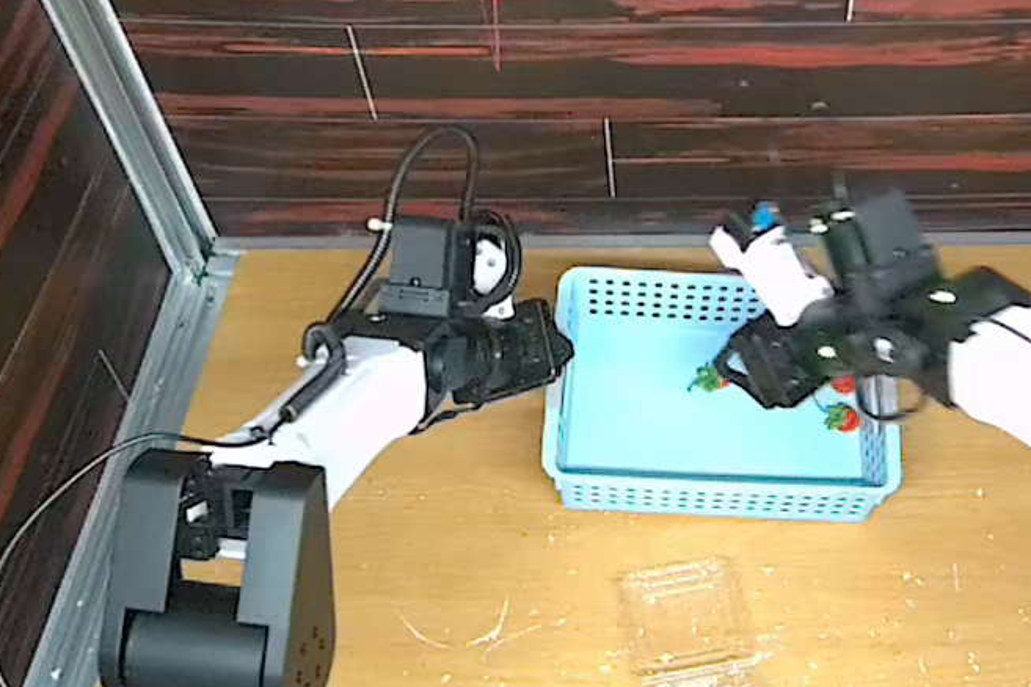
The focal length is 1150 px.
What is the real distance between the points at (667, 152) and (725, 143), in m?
0.059
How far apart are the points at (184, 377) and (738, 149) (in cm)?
59.8
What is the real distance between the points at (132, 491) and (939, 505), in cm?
67.4
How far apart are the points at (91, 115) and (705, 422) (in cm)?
64.7
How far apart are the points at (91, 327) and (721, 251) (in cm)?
62.1
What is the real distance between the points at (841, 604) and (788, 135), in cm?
46.4
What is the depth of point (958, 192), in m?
1.204
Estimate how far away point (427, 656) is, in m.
0.940
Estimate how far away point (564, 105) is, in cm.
110.6
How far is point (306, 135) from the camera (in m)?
1.144
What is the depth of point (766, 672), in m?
0.926
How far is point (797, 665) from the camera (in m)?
0.930
